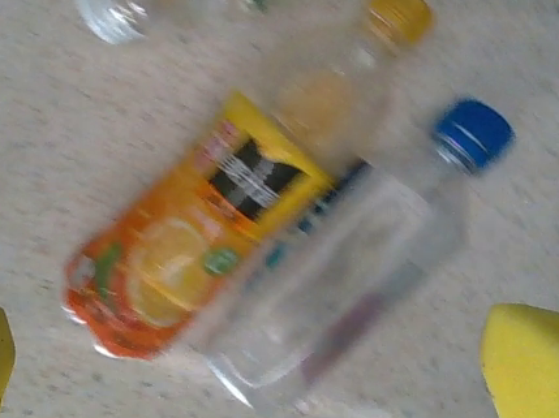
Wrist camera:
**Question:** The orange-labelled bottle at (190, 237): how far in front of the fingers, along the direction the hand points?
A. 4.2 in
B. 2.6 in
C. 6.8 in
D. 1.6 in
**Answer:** A

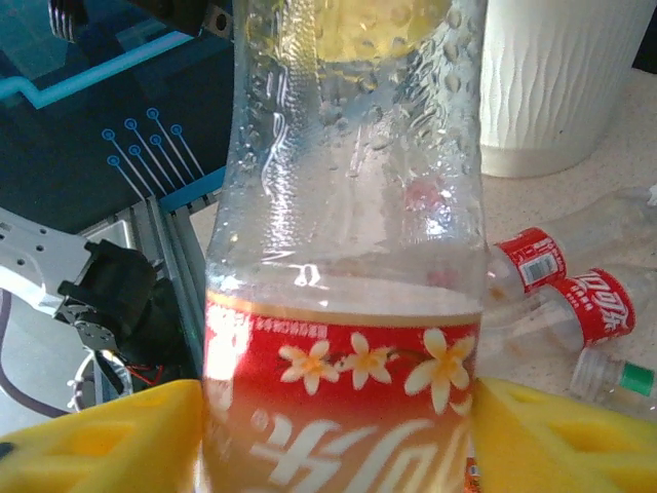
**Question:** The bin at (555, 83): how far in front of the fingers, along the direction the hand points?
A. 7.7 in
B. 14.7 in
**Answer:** B

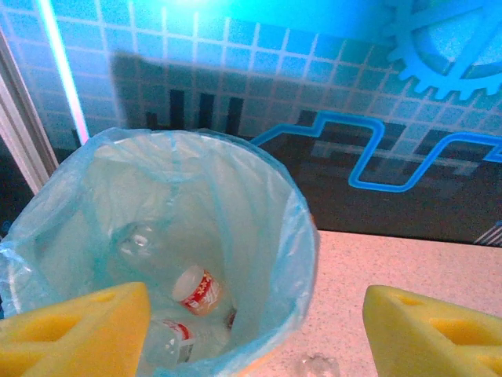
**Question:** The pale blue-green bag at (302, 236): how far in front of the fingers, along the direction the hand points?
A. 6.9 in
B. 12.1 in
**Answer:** A

